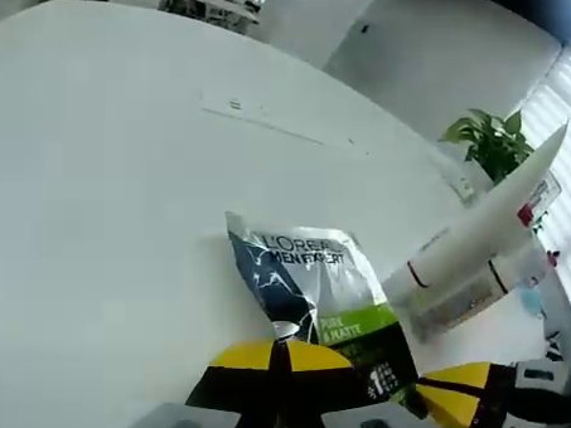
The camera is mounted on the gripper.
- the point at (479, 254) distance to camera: 14.1 centimetres.
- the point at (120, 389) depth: 7.1 centimetres.
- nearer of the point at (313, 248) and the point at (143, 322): The point at (143, 322).
